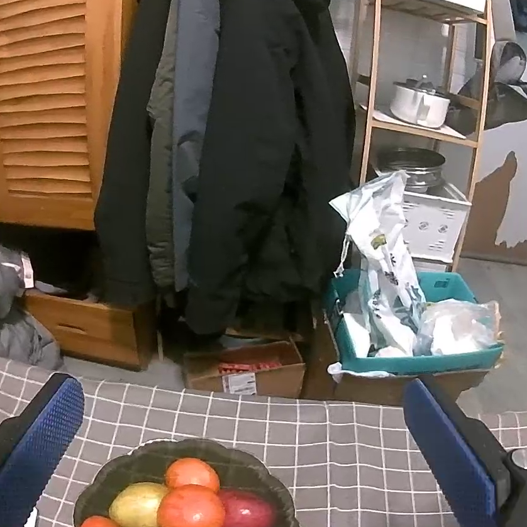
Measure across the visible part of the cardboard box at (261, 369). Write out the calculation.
Actual span ≈ 29.6 cm
Edge pixels: (183, 369), (305, 369)
Span in pixels = 305 - 183 = 122 px
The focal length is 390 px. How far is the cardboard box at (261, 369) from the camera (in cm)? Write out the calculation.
Distance from the camera = focal length · actual span / span in pixels = 390 · 29.6 / 122 = 94.6 cm
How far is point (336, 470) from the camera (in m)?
0.418
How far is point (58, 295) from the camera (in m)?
0.950
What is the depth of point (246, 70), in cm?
57.3
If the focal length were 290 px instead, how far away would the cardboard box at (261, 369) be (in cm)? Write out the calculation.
Distance from the camera = focal length · actual span / span in pixels = 290 · 29.6 / 122 = 70.4 cm
